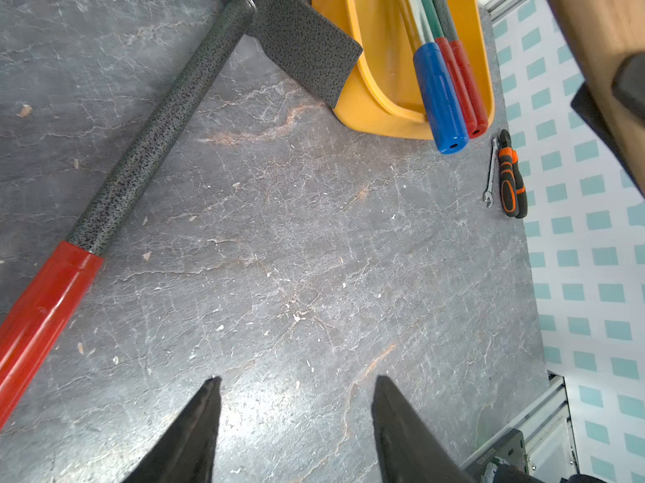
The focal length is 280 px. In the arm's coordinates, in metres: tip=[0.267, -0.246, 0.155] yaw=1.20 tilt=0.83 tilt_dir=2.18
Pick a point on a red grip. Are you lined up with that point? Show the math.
Red grip: at (58, 287)
Going straight down, the gripper lands at: (200, 343)
Offset right in the picture ≈ -0.086 m
Offset up in the picture ≈ 0.039 m
Picture right, in the arm's axes = (cos(yaw), sin(yaw)) = (cos(1.20), sin(1.20)) = (0.362, 0.932)
Picture up, in the arm's axes = (-sin(yaw), cos(yaw)) = (-0.932, 0.362)
Move = offset right × picture right + offset up × picture up = -0.086 × (0.362, 0.932) + 0.039 × (-0.932, 0.362) = (-0.067, -0.066) m
New position = tip + move = (0.267, -0.246) + (-0.067, -0.066) = (0.200, -0.312) m
Length of the move = √((-0.067)² + (-0.066)²) = 0.094 m
Lined up (within 0.02 m)? 0.094 ≥ 0.02, so no
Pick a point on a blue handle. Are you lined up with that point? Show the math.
Blue handle: at (442, 107)
Going straight down, the gripper lands at: (200, 343)
Offset right in the picture ≈ 0.187 m
Offset up in the picture ≈ 0.195 m
Picture right, in the arm's axes = (cos(yaw), sin(yaw)) = (cos(1.20), sin(1.20)) = (0.362, 0.932)
Picture up, in the arm's axes = (-sin(yaw), cos(yaw)) = (-0.932, 0.362)
Move = offset right × picture right + offset up × picture up = 0.187 × (0.362, 0.932) + 0.195 × (-0.932, 0.362) = (-0.114, 0.245) m
New position = tip + move = (0.267, -0.246) + (-0.114, 0.245) = (0.153, -0.001) m
Length of the move = √((-0.114)² + 0.245²) = 0.270 m
Lined up (within 0.02 m)? 0.270 ≥ 0.02, so no
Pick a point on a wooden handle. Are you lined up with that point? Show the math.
Wooden handle: at (611, 30)
Going straight down, the gripper lands at: (200, 343)
Offset right in the picture ≈ 0.130 m
Offset up in the picture ≈ 0.146 m
Picture right, in the arm's axes = (cos(yaw), sin(yaw)) = (cos(1.20), sin(1.20)) = (0.362, 0.932)
Picture up, in the arm's axes = (-sin(yaw), cos(yaw)) = (-0.932, 0.362)
Move = offset right × picture right + offset up × picture up = 0.130 × (0.362, 0.932) + 0.146 × (-0.932, 0.362) = (-0.089, 0.174) m
New position = tip + move = (0.267, -0.246) + (-0.089, 0.174) = (0.178, -0.072) m
Length of the move = √((-0.089)² + 0.174²) = 0.195 m
Lined up (within 0.02 m)? 0.195 ≥ 0.02, so no
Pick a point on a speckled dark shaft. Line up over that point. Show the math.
Speckled dark shaft: at (111, 205)
Going straight down, the gripper lands at: (200, 343)
Offset right in the picture ≈ -0.066 m
Offset up in the picture ≈ 0.086 m
Picture right, in the arm's axes = (cos(yaw), sin(yaw)) = (cos(1.20), sin(1.20)) = (0.362, 0.932)
Picture up, in the arm's axes = (-sin(yaw), cos(yaw)) = (-0.932, 0.362)
Move = offset right × picture right + offset up × picture up = -0.066 × (0.362, 0.932) + 0.086 × (-0.932, 0.362) = (-0.104, -0.030) m
New position = tip + move = (0.267, -0.246) + (-0.104, -0.030) = (0.163, -0.276) m
Length of the move = √((-0.104)² + (-0.030)²) = 0.108 m
Already lined up (within 0.02 m)? 0.108 ≥ 0.02, so no
